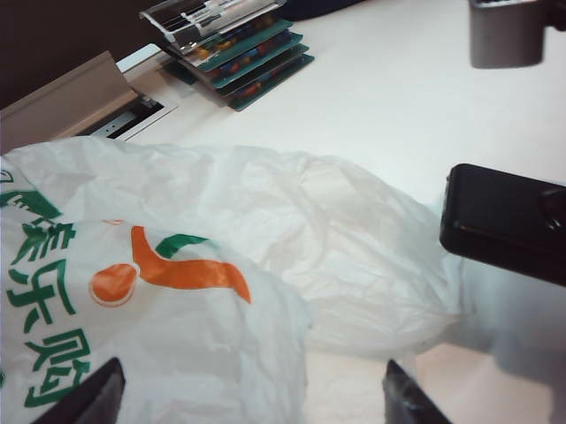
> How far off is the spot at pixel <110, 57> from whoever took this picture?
20.6 inches.
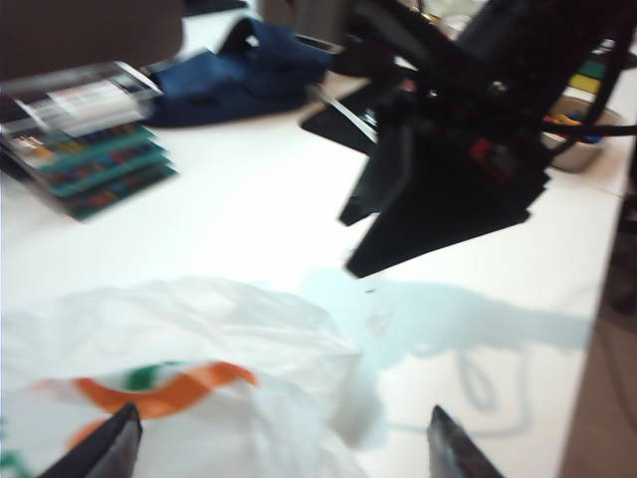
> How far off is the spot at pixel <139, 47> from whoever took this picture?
27.1 inches.
